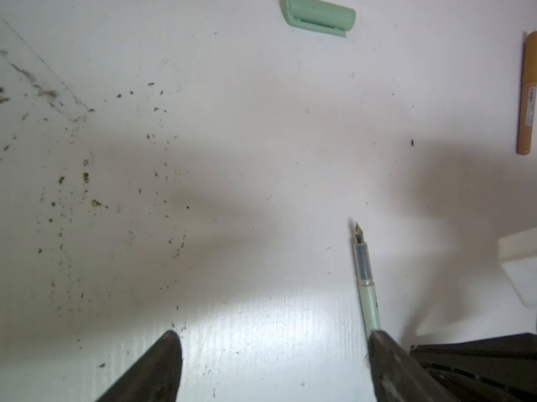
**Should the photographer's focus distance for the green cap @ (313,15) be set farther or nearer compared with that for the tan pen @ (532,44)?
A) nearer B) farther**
A) nearer

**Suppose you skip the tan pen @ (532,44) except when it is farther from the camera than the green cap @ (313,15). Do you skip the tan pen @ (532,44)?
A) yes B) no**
B) no

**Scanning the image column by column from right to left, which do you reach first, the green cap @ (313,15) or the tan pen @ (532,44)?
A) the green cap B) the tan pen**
B) the tan pen

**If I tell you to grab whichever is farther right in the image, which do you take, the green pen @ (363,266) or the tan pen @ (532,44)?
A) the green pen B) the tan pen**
B) the tan pen

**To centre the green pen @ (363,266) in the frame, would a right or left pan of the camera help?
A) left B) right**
B) right

